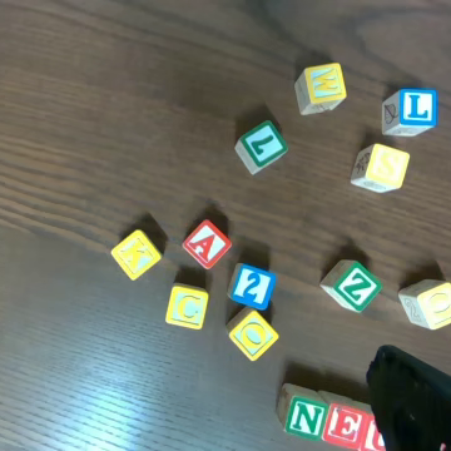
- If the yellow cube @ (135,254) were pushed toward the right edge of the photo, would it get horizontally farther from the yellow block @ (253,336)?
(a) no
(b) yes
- a
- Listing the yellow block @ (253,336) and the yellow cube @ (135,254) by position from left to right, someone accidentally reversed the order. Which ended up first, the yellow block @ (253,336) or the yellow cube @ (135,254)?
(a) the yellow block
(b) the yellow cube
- a
